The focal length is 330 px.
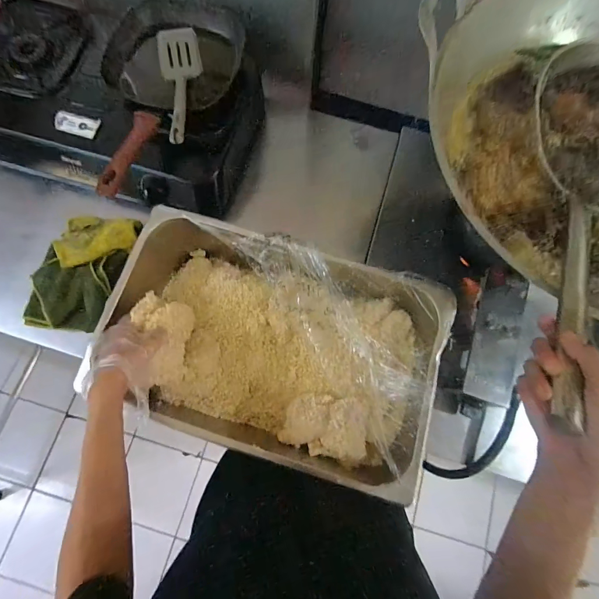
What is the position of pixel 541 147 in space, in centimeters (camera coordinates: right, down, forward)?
(37.8, -23.8, 51.9)

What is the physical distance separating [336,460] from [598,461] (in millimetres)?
338

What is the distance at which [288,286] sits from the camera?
1.932ft

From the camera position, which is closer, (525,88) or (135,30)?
(525,88)

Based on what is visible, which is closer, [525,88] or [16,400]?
[525,88]

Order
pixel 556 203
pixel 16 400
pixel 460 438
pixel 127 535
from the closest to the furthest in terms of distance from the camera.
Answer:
1. pixel 127 535
2. pixel 556 203
3. pixel 460 438
4. pixel 16 400

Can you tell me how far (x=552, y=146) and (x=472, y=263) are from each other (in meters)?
0.240

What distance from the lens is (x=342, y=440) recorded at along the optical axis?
528 mm

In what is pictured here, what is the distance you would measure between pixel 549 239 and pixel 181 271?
62.8 cm

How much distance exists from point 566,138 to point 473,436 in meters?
0.537

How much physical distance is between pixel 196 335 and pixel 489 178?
54.1cm

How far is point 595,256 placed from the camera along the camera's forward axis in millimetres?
512

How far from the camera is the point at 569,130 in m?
0.537

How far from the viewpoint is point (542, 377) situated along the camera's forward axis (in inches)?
12.49

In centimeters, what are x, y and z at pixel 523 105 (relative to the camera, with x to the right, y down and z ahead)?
(36.4, -31.4, 54.0)

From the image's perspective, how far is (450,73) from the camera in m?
0.497

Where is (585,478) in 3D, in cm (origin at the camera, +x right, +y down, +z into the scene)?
(25.8, 16.1, 30.0)

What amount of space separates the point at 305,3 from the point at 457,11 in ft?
1.070

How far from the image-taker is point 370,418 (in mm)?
535

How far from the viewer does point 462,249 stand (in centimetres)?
71.6

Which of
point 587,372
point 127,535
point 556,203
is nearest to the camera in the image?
point 587,372

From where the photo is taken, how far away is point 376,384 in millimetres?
544

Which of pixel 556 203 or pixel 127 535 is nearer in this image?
pixel 127 535
